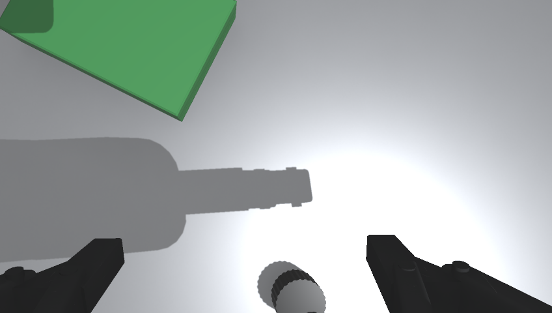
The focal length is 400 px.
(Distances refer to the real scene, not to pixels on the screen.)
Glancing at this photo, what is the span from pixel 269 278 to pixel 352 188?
60 millimetres

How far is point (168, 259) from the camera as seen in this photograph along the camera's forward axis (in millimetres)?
185

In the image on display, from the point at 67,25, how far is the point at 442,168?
0.18 m

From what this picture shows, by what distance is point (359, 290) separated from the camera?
196 mm

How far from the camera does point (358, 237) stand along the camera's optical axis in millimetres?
197

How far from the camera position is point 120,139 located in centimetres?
18.3

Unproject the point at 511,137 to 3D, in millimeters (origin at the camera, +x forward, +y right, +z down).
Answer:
(209, 124, -10)

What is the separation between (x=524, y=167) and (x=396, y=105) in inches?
3.07

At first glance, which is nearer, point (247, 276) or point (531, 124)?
point (247, 276)

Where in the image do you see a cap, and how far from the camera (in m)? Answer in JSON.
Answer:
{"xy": [297, 293], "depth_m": 0.175}

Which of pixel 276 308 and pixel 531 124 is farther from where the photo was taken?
pixel 531 124

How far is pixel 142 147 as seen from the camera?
185 mm

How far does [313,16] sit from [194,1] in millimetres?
60

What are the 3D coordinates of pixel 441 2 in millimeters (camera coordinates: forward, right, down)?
(206, 85, -79)

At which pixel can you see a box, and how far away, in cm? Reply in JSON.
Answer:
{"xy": [129, 42], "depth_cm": 16.4}

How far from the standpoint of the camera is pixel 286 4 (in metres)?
0.20

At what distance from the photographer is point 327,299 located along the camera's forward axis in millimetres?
194

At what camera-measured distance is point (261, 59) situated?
193 millimetres

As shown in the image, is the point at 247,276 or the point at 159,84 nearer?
the point at 159,84
